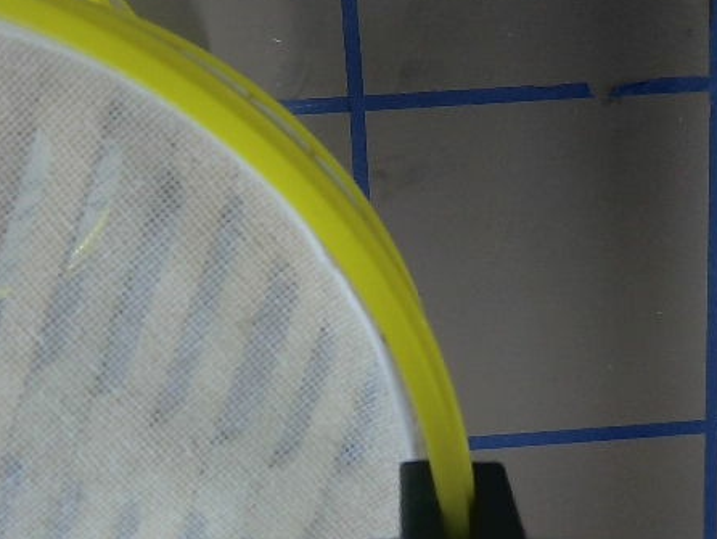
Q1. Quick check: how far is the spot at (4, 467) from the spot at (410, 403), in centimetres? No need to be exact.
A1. approx 10 centimetres

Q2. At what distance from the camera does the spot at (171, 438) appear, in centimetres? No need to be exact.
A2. The depth is 17 centimetres.

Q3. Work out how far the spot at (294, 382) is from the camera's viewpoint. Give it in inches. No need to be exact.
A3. Around 6 inches.

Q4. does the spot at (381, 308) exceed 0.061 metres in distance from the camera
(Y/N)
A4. Y

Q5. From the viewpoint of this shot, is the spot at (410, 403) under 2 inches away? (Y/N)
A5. N

